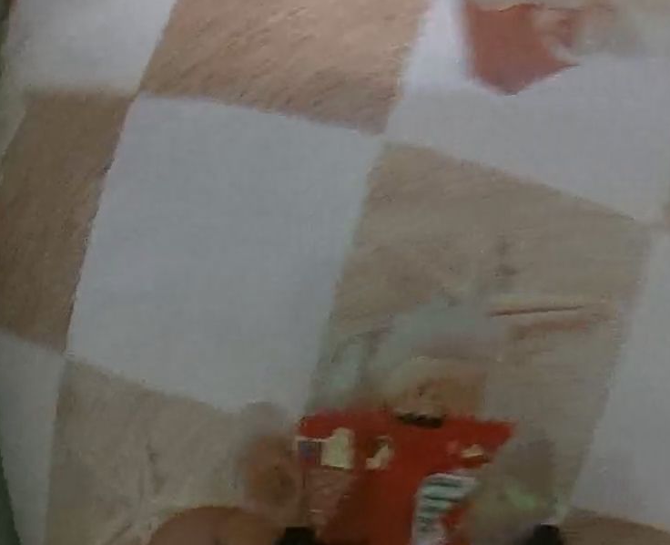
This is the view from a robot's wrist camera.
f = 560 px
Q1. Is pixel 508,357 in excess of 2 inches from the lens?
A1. Yes

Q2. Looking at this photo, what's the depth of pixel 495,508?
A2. 3.8 inches

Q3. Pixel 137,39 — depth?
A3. 4.7 inches

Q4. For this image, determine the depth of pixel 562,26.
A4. 4.1 inches

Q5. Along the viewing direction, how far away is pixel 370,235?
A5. 4.2 inches

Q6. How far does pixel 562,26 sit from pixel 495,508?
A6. 3.9 inches

